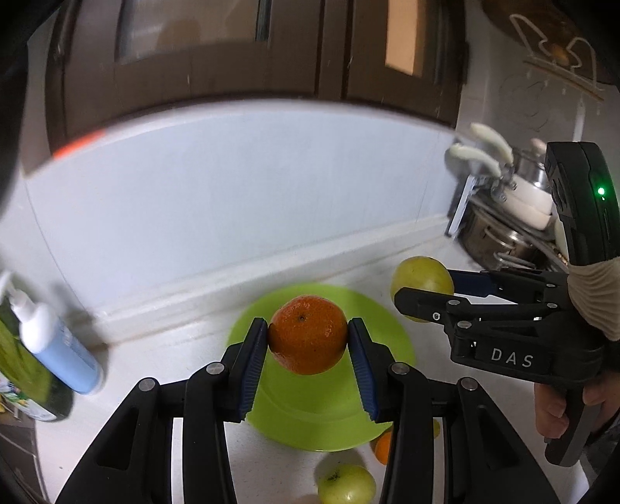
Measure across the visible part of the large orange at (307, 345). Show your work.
True size ≈ 3.9 cm
Opposite edges: (307, 295), (307, 374)
Size in pixels = 374 - 295 = 79 px
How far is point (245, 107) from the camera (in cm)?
20.6
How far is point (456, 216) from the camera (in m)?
0.466
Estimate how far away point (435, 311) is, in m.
0.122
